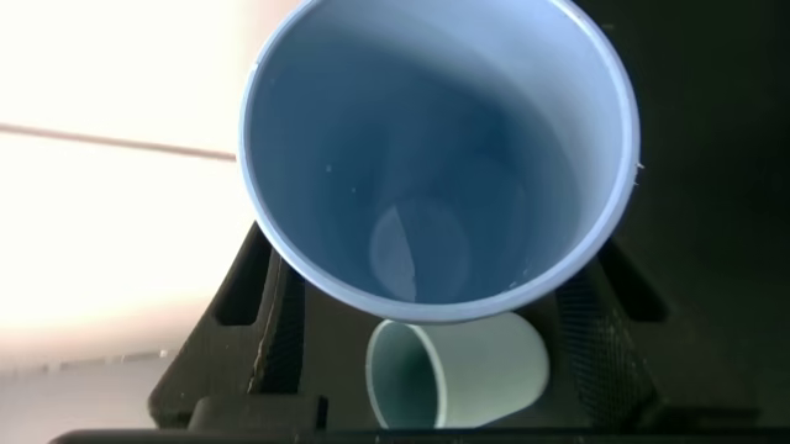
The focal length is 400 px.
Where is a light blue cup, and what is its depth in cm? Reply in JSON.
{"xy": [440, 142], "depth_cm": 13.3}
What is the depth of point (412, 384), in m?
0.26
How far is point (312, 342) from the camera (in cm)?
57.7
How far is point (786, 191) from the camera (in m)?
0.17
